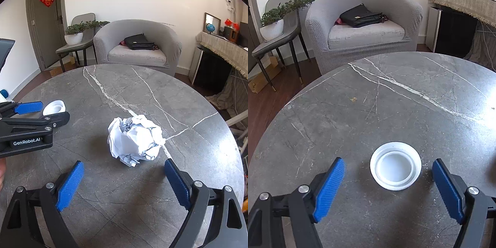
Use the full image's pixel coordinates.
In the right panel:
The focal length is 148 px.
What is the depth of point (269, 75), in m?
1.102
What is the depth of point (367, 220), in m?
0.094
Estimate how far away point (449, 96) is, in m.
0.176
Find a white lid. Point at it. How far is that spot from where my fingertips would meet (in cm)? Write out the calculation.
Where the fingertips would meet: at (386, 160), depth ≈ 13.1 cm
White lid: at (395, 169), depth ≈ 11.8 cm
Forward = object depth - fingertip depth = 11.8 - 13.1 = -1.3 cm
Right of the fingertips ≈ 0.8 cm
Down from the fingertips ≈ 0.5 cm
Distance = √(forward² + right² + down²) = √((-1.3)² + 0.8² + 0.5²) = 1.6 cm
